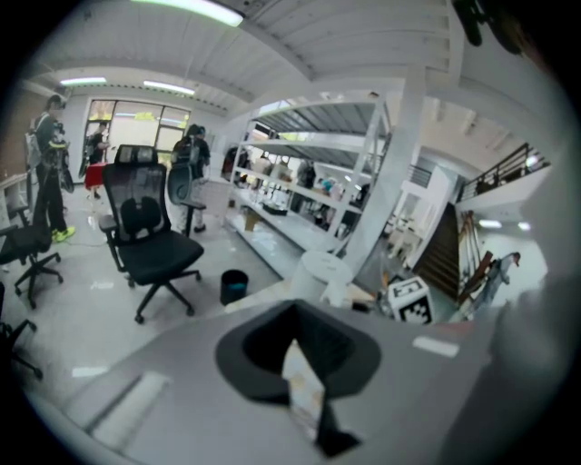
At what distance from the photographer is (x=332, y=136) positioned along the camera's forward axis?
16.614 feet

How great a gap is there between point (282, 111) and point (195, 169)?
3.900 ft

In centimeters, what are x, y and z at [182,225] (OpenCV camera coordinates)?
(-149.8, -9.7, 160.1)

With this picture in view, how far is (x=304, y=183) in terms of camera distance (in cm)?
282.4

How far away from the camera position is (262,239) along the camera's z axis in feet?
6.282

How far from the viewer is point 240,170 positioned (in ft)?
6.097

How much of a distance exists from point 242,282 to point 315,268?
1.054 meters

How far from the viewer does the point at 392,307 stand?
15.9 centimetres

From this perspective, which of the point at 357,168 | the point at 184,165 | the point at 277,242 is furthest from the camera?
the point at 277,242

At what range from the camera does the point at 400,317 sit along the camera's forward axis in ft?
0.491

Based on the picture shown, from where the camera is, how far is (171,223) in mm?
944

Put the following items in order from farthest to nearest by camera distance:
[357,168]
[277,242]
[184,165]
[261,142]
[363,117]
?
[277,242]
[261,142]
[184,165]
[363,117]
[357,168]

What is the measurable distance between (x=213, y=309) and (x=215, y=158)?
4228mm

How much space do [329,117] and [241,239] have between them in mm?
1940

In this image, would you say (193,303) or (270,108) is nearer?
(193,303)

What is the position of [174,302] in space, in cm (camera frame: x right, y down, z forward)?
(-91.4, 55.1, 80.9)

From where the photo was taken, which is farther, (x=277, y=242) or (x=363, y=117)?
(x=277, y=242)

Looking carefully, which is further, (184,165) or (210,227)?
(210,227)

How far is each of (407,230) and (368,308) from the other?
3207mm

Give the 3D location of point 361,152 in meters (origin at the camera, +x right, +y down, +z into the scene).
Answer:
(0.460, -0.529, 0.765)

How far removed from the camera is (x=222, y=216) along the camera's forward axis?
6.904ft

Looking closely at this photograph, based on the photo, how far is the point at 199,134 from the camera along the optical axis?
1.288 metres

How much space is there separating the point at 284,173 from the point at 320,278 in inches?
69.80
